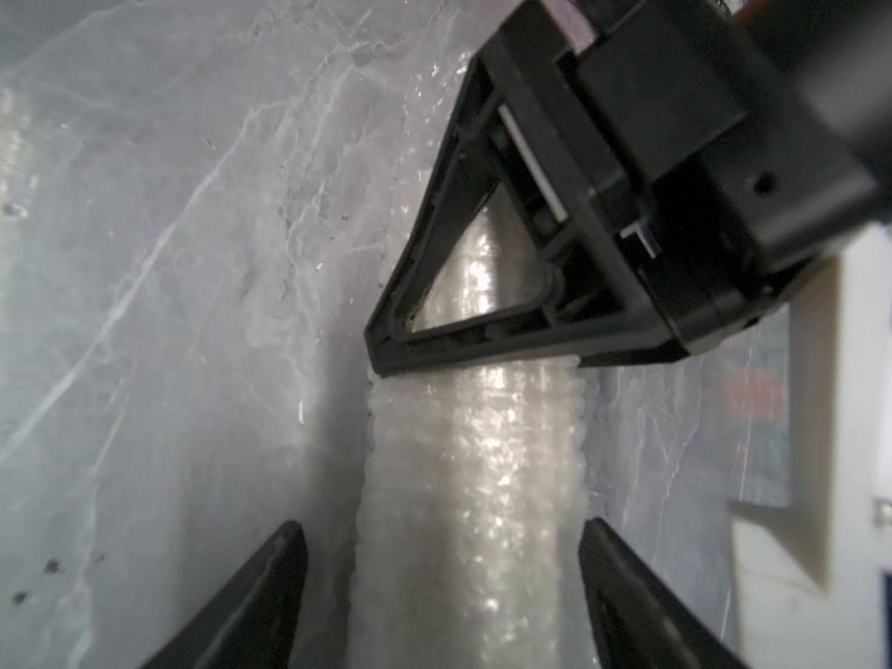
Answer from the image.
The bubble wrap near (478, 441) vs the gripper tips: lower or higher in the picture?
higher
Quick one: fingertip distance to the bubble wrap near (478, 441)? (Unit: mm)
26 mm
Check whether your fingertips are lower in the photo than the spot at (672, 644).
no
